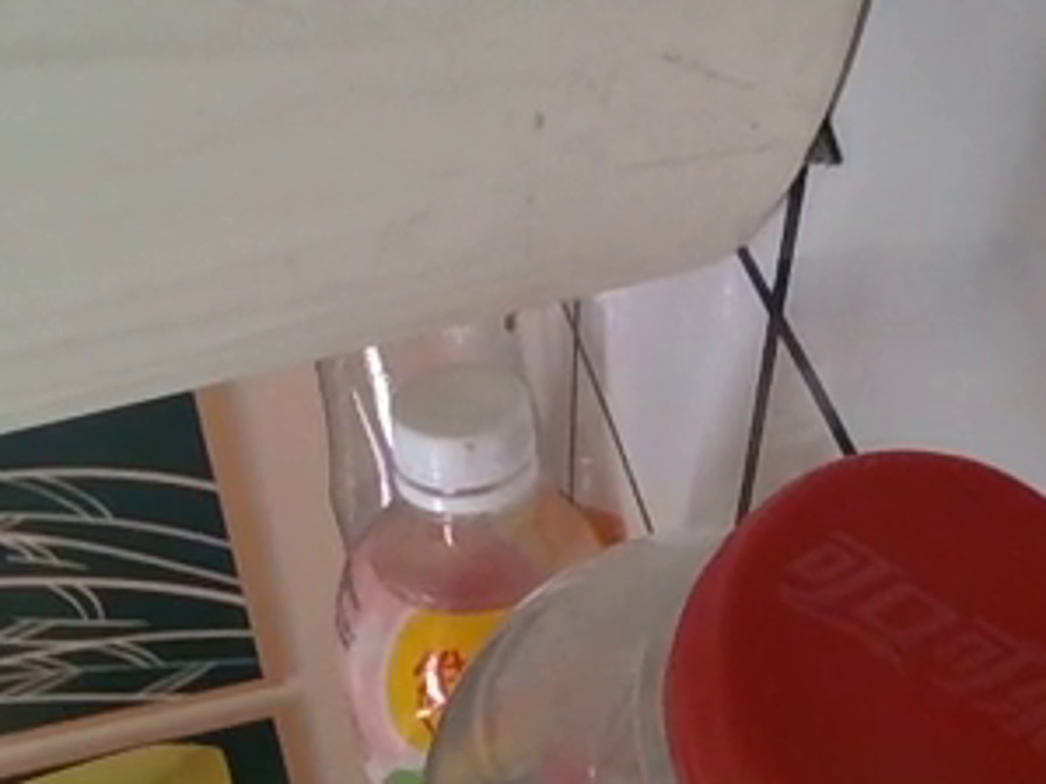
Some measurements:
Suppose a bug flipped the camera feed horizontally. Would the red cap at (911, 687) then show up to the left or right of the bottle at (477, 530)?
left
Compared with the red cap at (911, 687), does the white cap at (467, 460) need the focus ring turned more toward minimum focus?
no
After the wrist spins the camera half a turn around its viewing axis, where would the red cap at (911, 687) be relative to the white cap at (467, 460): right or left?
left
If a fog effect that thickens with distance were added to this image, which of the red cap at (911, 687) or the white cap at (467, 460) would look more washed out?
the white cap
